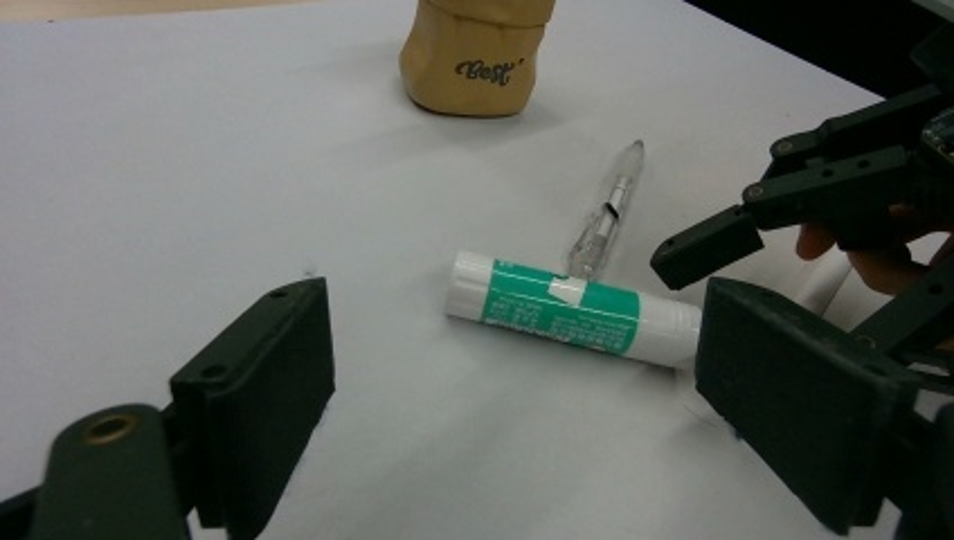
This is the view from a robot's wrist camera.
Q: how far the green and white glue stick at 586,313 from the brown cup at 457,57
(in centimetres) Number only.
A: 16.9
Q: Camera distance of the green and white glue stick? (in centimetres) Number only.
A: 17.9
